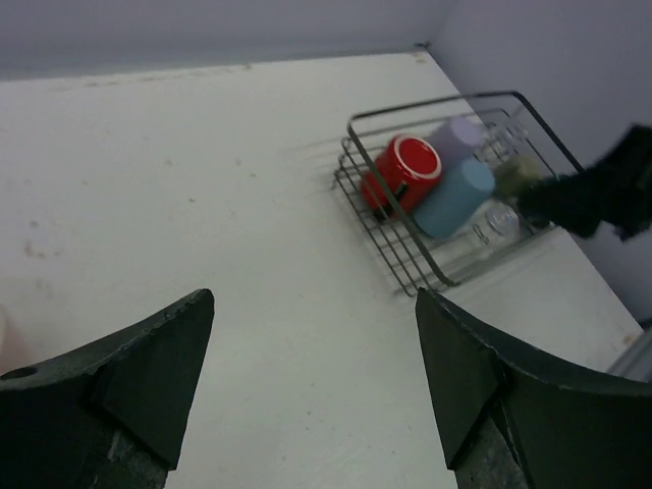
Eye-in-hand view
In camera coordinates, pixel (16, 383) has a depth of 6.8 cm.
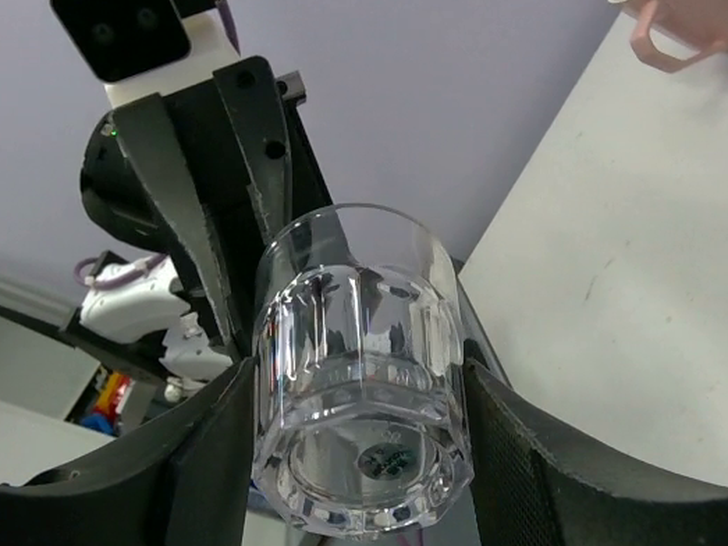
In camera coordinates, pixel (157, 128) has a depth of 21.0 cm.
